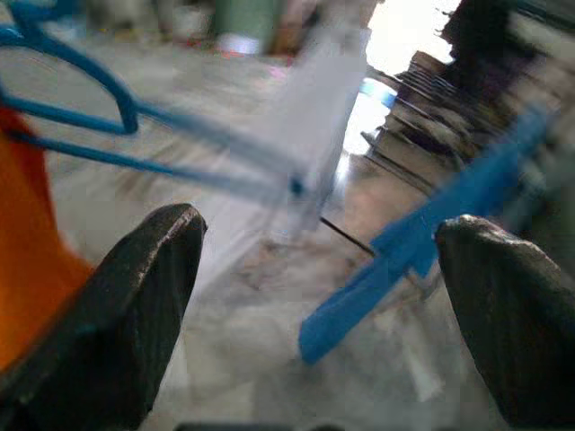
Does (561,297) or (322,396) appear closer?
(561,297)

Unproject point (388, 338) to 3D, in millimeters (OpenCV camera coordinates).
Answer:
(287, 360, 1031)

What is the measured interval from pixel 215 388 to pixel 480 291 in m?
0.837

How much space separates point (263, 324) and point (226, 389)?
0.606ft

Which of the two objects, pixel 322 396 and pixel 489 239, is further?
pixel 322 396

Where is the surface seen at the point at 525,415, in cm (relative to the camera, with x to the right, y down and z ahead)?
(4.5, 3.9, 6.9)

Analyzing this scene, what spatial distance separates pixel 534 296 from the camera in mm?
65

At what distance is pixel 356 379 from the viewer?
0.905m

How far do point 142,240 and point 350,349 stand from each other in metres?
0.980

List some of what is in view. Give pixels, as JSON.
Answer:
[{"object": "blue hanger", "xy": [88, 153]}]

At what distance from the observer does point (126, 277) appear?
0.064m

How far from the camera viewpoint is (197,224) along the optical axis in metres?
0.094

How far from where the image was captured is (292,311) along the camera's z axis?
3.288 feet

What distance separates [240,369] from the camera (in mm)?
843

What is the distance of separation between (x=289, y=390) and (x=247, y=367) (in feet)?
0.361

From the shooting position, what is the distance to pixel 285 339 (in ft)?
3.048

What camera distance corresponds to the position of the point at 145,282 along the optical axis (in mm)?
66
